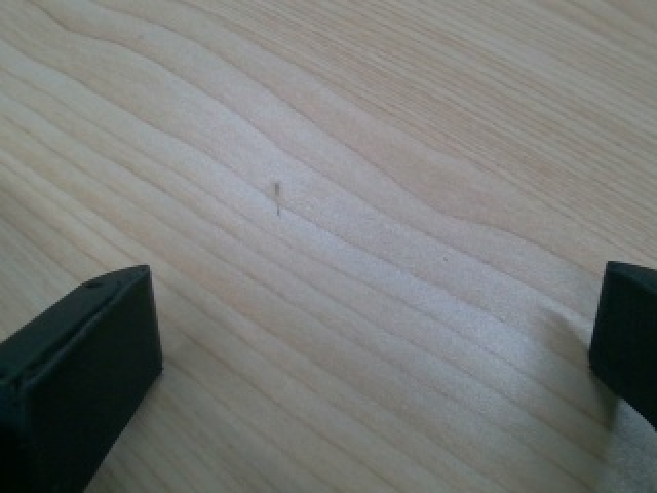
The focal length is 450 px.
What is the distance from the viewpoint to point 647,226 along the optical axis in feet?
0.432

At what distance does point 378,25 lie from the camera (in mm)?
156

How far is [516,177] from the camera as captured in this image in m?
0.138

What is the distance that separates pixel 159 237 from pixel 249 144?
0.132 feet

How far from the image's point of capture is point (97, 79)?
0.500 ft

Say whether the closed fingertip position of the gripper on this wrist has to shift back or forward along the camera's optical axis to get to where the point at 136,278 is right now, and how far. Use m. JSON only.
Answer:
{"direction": "back", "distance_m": 0.030}

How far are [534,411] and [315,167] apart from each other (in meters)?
0.094

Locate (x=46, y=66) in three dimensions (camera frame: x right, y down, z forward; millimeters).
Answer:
(-97, -62, 154)

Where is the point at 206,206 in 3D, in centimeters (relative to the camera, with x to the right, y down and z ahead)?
(-3.7, -1.2, 13.7)

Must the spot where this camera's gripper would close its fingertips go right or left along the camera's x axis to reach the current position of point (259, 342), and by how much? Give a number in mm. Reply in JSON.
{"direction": "left", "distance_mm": 30}

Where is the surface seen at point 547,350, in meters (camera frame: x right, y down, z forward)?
(0.060, 0.029, 0.122)

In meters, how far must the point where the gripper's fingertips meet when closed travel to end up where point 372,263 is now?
0.019

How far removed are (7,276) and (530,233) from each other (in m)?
0.156

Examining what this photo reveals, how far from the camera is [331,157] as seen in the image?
0.141 meters

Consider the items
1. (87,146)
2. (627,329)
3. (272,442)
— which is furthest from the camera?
(87,146)

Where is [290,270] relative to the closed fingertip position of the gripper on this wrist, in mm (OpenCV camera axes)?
(-22, 0, 19)

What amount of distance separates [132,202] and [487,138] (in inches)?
4.47

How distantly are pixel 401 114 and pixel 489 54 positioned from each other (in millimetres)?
39

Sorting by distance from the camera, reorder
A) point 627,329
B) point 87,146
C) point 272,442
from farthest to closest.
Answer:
point 87,146, point 272,442, point 627,329

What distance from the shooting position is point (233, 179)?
0.140 meters

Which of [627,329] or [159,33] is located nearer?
[627,329]

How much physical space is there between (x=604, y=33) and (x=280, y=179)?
0.405ft

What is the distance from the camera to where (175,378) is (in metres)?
0.123

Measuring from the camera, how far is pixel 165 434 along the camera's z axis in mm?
118

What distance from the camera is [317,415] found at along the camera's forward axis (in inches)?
4.68

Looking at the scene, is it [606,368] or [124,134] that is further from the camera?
[124,134]
